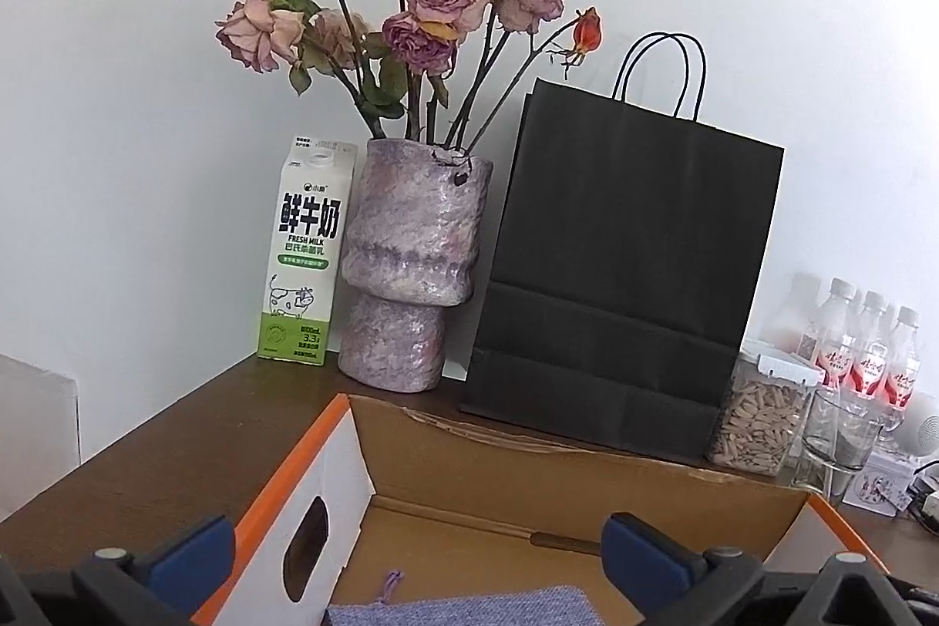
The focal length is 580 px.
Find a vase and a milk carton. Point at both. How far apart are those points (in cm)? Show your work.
Vase: pixel (413, 230), depth ≈ 50.9 cm
Milk carton: pixel (310, 220), depth ≈ 55.0 cm
Offset across the image ≈ 10.5 cm
Depth offset = 55.0 - 50.9 = 4.1 cm
Straight-line distance = sqrt(offset across the image^2 + depth offset^2) = sqrt(10.5^2 + 4.1^2) = 11.3 cm
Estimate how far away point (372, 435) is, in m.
0.349
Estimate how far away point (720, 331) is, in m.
0.488
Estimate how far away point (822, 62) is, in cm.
48.1
